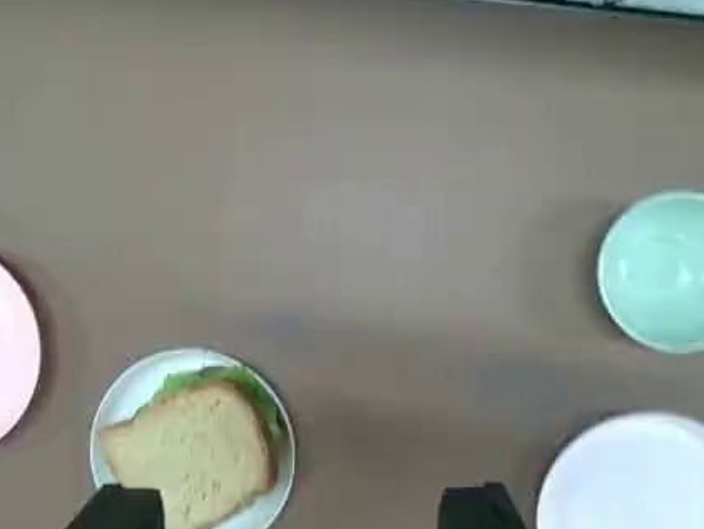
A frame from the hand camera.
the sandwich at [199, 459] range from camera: 50.5 centimeters
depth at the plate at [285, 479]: 55.8 centimeters
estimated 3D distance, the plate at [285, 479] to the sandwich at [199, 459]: 8.8 centimeters
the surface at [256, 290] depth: 57.4 centimeters
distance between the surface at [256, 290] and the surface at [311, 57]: 20.9 centimeters
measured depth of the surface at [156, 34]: 58.5 centimeters
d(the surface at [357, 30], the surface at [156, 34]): 18.1 centimeters
